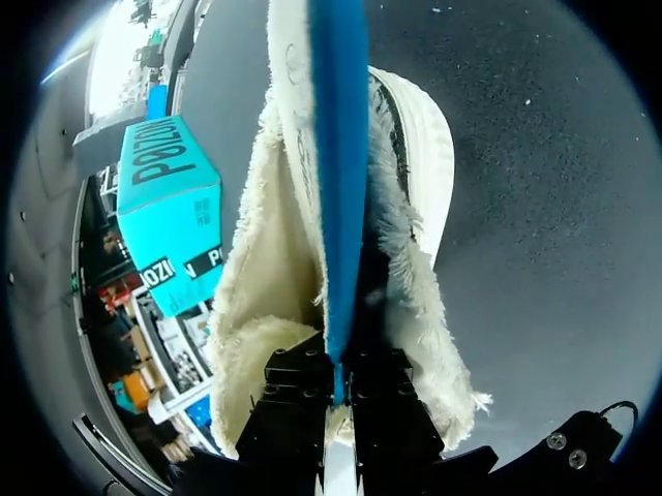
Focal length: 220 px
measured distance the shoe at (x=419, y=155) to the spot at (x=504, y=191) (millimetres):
42
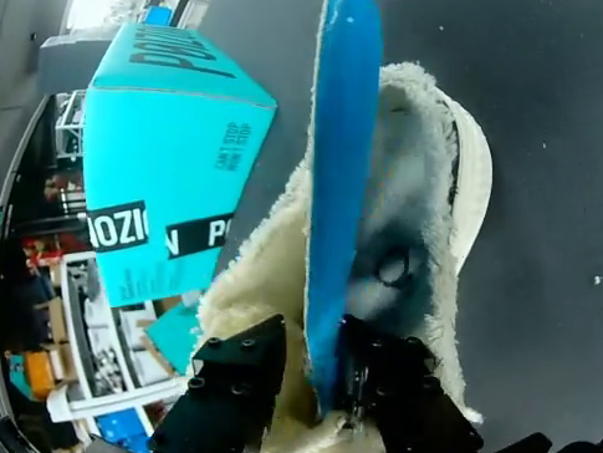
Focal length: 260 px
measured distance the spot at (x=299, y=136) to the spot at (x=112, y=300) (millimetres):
299
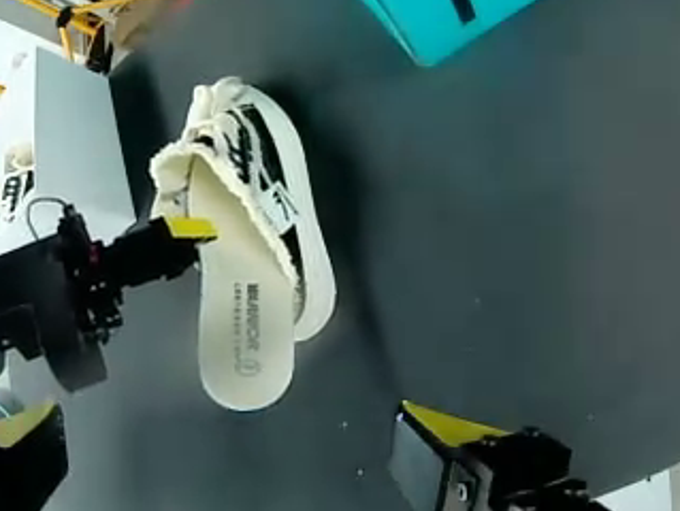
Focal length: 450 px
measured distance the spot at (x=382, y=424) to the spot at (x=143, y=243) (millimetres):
227
